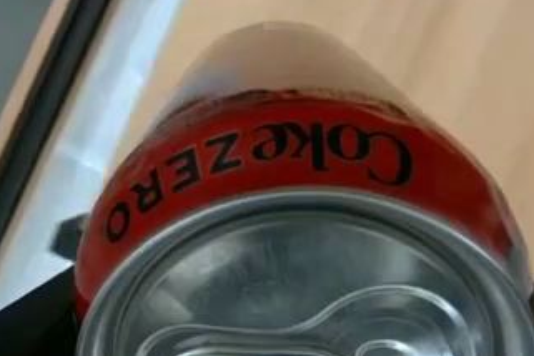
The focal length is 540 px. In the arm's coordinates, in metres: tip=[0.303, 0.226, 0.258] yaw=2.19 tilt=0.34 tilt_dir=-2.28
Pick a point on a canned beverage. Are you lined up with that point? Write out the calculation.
Canned beverage: at (311, 340)
Spot straight below the gripper: (264, 272)
Offset right in the image ≈ 0.006 m
Offset up in the image ≈ 0.000 m
Image right, in the arm's axes = (cos(yaw), sin(yaw)) = (cos(2.19), sin(2.19)) = (-0.580, 0.814)
Image up, in the arm's axes = (-sin(yaw), cos(yaw)) = (-0.814, -0.580)
Move = offset right * image right + offset up * image up = 0.006 * (-0.580, 0.814) + 0.000 * (-0.814, -0.580) = (-0.003, 0.005) m
Target = tip + move = (0.303, 0.226) + (-0.003, 0.005) = (0.300, 0.231) m
Length of the move = sqrt((-0.003)^2 + 0.005^2) = 0.006 m
Lined up (within 0.02 m)? 0.006 < 0.02, so yes
